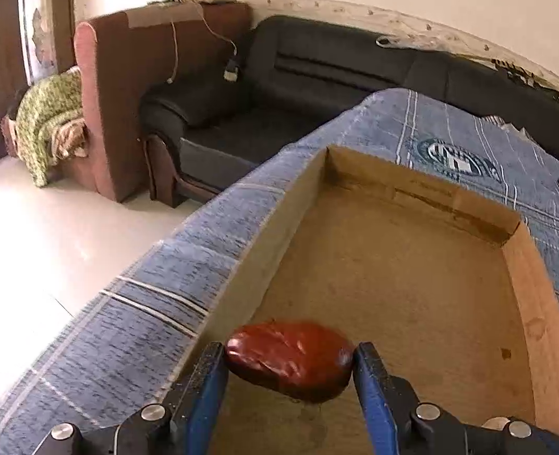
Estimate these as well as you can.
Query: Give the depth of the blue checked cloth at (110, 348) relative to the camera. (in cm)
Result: 14.5 centimetres
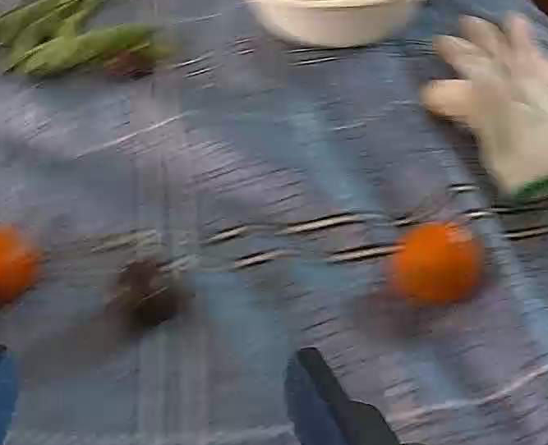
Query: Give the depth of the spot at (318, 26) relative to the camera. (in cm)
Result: 28.6 centimetres
